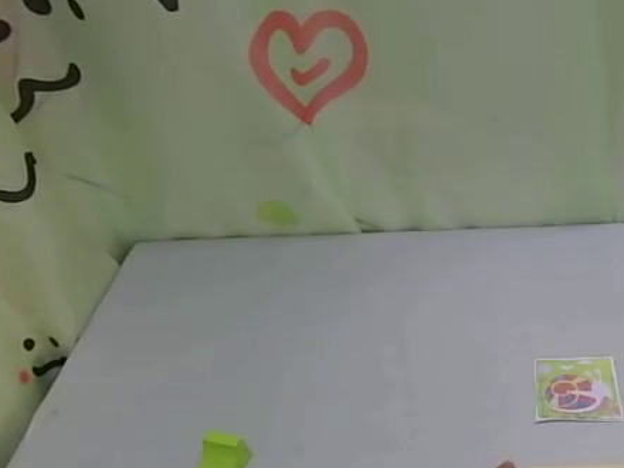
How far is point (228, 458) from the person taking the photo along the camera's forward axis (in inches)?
22.15

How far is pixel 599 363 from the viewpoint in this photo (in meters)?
0.55

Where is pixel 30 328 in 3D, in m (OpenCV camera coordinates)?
(-0.241, 0.096, 0.715)

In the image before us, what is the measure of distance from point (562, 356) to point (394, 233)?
0.839 ft

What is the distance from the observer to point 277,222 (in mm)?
771

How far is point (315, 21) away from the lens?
61.6cm

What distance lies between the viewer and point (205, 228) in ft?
2.63

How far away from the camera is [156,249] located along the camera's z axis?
806mm

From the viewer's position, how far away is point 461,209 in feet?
2.35

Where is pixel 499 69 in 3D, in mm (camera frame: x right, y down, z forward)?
(165, -164, 603)

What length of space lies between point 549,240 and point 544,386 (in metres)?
0.20

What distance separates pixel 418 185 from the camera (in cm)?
70.0

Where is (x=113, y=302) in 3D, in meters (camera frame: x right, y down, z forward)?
(-0.180, 0.074, 0.740)

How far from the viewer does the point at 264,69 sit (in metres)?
0.62
